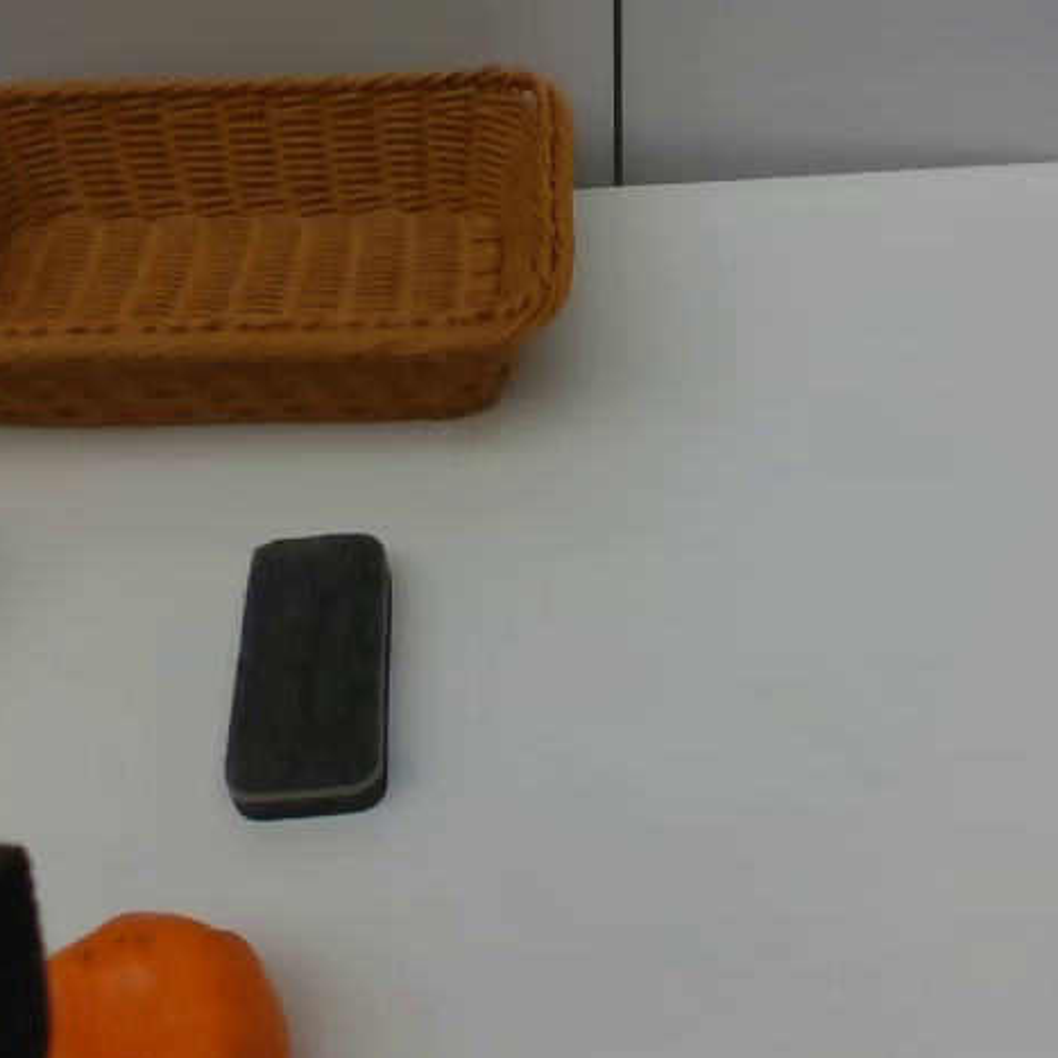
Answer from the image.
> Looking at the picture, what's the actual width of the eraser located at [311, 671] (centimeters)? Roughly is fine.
Approx. 5 centimeters.
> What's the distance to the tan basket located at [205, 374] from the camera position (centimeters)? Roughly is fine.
Approx. 52 centimeters.
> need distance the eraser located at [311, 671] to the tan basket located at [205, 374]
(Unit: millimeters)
Approx. 134 millimeters.
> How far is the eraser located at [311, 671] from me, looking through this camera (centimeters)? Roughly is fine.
Approx. 45 centimeters.
